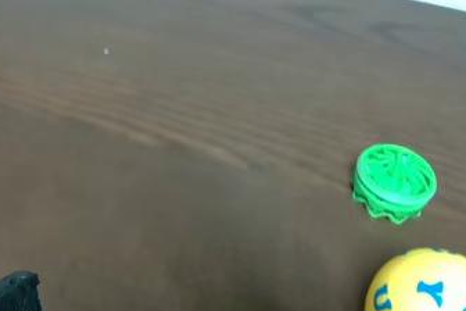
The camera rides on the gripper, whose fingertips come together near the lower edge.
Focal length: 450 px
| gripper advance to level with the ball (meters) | 0.068 |
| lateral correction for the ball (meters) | right 0.071 |
